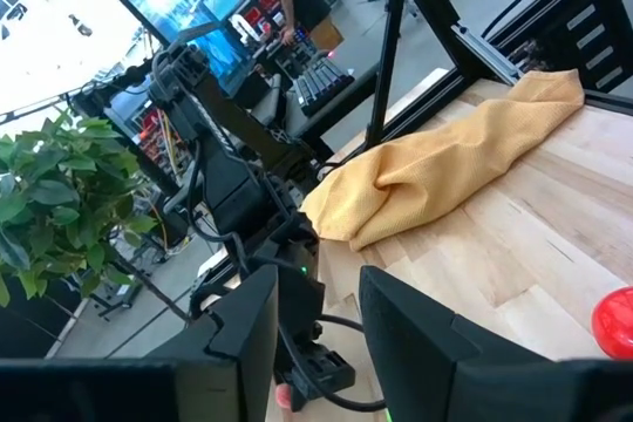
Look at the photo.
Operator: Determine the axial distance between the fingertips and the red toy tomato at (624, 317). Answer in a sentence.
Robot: Along the gripper's pointing direction, the red toy tomato at (624, 317) lies ahead of the fingertips by 16.9 centimetres.
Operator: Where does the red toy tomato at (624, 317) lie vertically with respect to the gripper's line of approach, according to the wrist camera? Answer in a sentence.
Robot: In the tool frame, the up-or-down offset from the tool line to the red toy tomato at (624, 317) is 13.1 centimetres down.
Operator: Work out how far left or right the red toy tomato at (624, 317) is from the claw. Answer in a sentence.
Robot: Lining my fingers up with the red toy tomato at (624, 317) takes a sideways move of 27.1 centimetres right.
